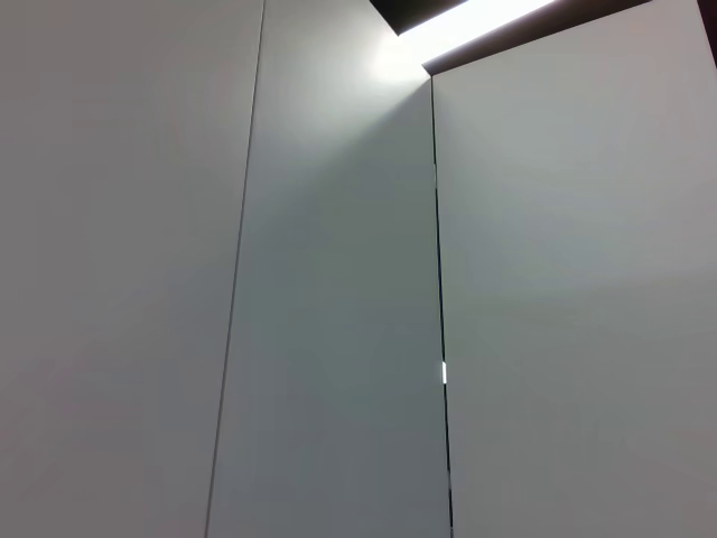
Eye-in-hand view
Operator: Which is the closer of the two, point 348,372 or point 493,426? Answer in JSON.
Robot: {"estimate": "point 348,372"}
Operator: In this picture, how far from the camera is point 688,212? (Unit: centimeters) Answer in JSON.
Robot: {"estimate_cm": 80.9}
Operator: Which is nearer in depth, point 574,317 or point 469,212? Answer in JSON.
Robot: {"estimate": "point 574,317"}
Operator: Estimate the distance that separates point 688,212 and point 348,372. (Unit: centimeters) Answer in JSON.
Robot: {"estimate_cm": 44.2}
